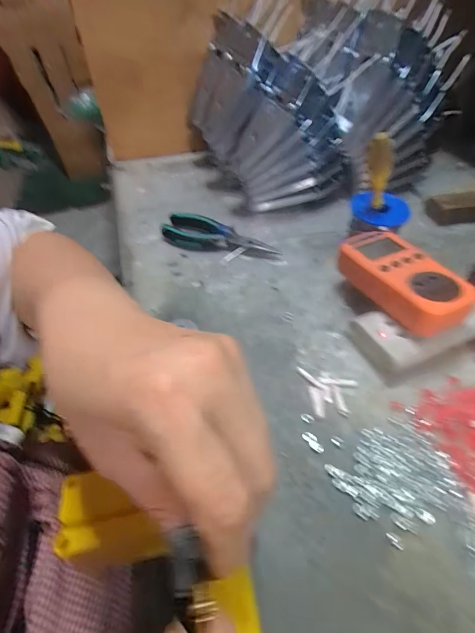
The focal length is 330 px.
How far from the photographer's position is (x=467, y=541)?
0.731 feet

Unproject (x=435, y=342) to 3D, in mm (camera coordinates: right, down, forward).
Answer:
(180, 24, 302)

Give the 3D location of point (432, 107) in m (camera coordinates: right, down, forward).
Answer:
(0.263, -0.282, 0.448)

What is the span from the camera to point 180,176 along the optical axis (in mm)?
555

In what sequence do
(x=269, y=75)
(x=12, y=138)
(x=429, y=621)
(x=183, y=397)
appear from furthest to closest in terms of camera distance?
(x=12, y=138) → (x=269, y=75) → (x=429, y=621) → (x=183, y=397)

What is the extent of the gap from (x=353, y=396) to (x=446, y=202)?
1.086 ft

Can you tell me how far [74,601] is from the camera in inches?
10.73

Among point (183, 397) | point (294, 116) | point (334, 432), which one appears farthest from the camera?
point (294, 116)

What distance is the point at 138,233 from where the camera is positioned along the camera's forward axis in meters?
0.442

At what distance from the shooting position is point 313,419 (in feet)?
0.915

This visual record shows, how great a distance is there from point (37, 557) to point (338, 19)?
0.621 m

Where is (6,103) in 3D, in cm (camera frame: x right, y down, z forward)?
(-142.5, -131.2, 204.4)

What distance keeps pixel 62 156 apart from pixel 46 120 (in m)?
0.207

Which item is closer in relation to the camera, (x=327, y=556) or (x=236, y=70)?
(x=327, y=556)

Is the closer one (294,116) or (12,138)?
(294,116)

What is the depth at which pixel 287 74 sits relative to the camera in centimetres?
39.3

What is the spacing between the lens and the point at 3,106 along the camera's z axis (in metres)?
2.049

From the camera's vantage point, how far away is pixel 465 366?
31.2 centimetres

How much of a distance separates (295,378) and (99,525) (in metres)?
0.185

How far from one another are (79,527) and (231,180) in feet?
1.516

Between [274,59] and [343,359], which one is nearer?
[343,359]

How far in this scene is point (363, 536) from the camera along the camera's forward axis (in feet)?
0.747

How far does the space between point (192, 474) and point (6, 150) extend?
2.700 metres
